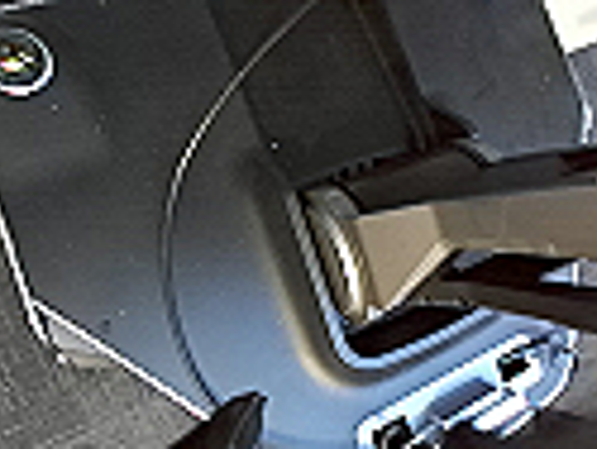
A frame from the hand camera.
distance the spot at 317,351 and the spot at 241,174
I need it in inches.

Roughly 7.0 inches.

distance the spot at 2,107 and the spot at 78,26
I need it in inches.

Roughly 3.8 inches.

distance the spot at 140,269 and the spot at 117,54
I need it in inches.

Roughly 7.6 inches.

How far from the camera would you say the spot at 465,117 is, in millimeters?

Roughly 484 millimeters.

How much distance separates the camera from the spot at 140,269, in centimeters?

Roughly 37.0 centimeters.

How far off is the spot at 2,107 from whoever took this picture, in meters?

Roughly 0.358 meters.

